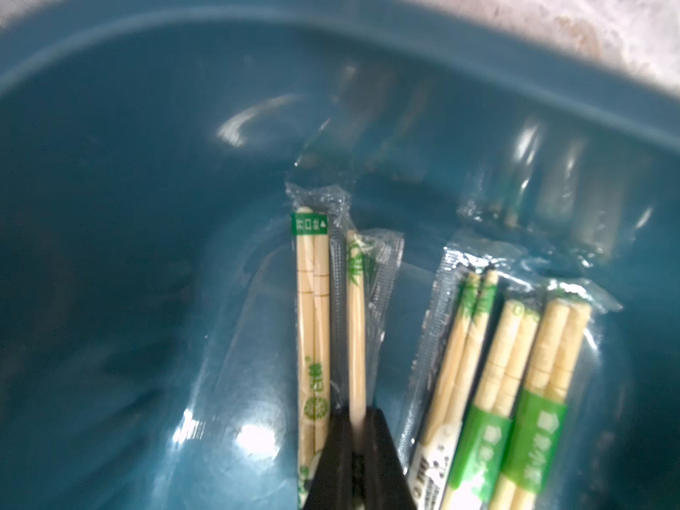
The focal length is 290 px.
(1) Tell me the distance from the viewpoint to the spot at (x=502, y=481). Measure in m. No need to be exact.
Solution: Depth: 0.09 metres.
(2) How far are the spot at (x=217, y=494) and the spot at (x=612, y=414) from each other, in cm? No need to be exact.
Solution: They're about 14 centimetres apart.
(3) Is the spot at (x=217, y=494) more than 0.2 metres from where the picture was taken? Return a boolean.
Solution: false
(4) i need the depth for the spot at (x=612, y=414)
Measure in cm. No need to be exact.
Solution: About 9 centimetres from the camera.
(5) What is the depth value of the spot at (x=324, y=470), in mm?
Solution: Estimated at 67 millimetres.
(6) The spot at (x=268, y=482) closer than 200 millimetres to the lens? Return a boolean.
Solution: true
